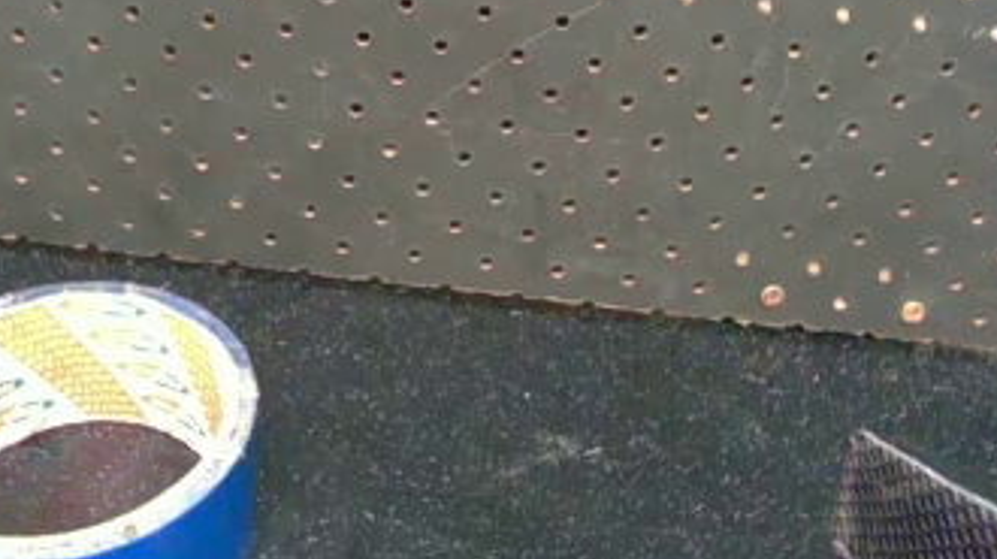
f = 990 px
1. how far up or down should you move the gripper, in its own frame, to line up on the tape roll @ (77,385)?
Down 4.7 inches.
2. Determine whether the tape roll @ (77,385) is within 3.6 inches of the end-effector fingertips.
No.
